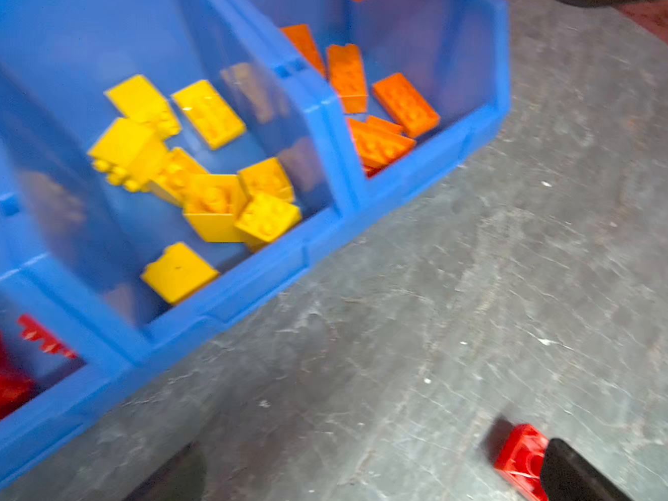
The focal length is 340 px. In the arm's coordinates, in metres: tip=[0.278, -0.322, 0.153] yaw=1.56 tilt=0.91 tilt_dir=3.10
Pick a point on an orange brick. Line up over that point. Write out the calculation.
Orange brick: pixel (405, 105)
Spot straight below the gripper: (362, 450)
Error right in the picture ≈ 0.041 m
Error up in the picture ≈ 0.272 m
Picture right, in the arm's axes = (cos(yaw), sin(yaw)) = (cos(1.56), sin(1.56)) = (0.011, 1.000)
Picture up, in the arm's axes = (-sin(yaw), cos(yaw)) = (-1.000, 0.011)
Move = error right × picture right + error up × picture up = 0.041 × (0.011, 1.000) + 0.272 × (-1.000, 0.011) = (-0.272, 0.044) m
Target = tip + move = (0.278, -0.322) + (-0.272, 0.044) = (0.006, -0.278) m
Distance to move = √((-0.272)² + 0.044²) = 0.276 m
Lined up before moving (within 0.02 m)? 0.276 ≥ 0.02, so no
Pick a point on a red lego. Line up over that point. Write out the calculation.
Red lego: pixel (523, 453)
Spot straight below the gripper: (362, 450)
Error right in the picture ≈ 0.100 m
Error up in the picture ≈ -0.003 m
Picture right, in the arm's axes = (cos(yaw), sin(yaw)) = (cos(1.56), sin(1.56)) = (0.011, 1.000)
Picture up, in the arm's axes = (-sin(yaw), cos(yaw)) = (-1.000, 0.011)
Move = error right × picture right + error up × picture up = 0.100 × (0.011, 1.000) + (-0.003) × (-1.000, 0.011) = (0.004, 0.100) m
Target = tip + move = (0.278, -0.322) + (0.004, 0.100) = (0.282, -0.222) m
Distance to move = √(0.004² + 0.100²) = 0.100 m
Lined up before moving (within 0.02 m)? 0.100 ≥ 0.02, so no
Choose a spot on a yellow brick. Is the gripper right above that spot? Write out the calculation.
Yellow brick: pixel (180, 273)
Spot straight below the gripper: (362, 450)
Error right in the picture ≈ -0.120 m
Error up in the picture ≈ 0.099 m
Picture right, in the arm's axes = (cos(yaw), sin(yaw)) = (cos(1.56), sin(1.56)) = (0.011, 1.000)
Picture up, in the arm's axes = (-sin(yaw), cos(yaw)) = (-1.000, 0.011)
Move = error right × picture right + error up × picture up = -0.120 × (0.011, 1.000) + 0.099 × (-1.000, 0.011) = (-0.100, -0.119) m
Target = tip + move = (0.278, -0.322) + (-0.100, -0.119) = (0.178, -0.441) m
Distance to move = √((-0.100)² + (-0.119)²) = 0.155 m
Lined up (within 0.02 m)? 0.155 ≥ 0.02, so no
